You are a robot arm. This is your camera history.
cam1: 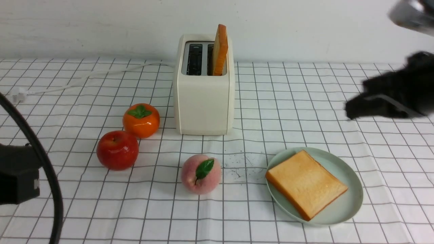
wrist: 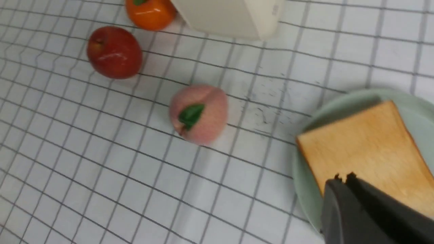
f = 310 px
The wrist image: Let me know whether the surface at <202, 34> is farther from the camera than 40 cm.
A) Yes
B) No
A
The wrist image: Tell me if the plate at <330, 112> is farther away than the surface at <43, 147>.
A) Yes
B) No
B
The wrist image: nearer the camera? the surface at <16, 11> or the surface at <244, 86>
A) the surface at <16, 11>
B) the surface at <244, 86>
B
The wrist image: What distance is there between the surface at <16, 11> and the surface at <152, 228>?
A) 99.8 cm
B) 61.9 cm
B
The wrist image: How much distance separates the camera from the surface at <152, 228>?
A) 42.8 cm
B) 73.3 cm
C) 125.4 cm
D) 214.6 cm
A
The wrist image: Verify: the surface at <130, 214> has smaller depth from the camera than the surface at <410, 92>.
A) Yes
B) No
B
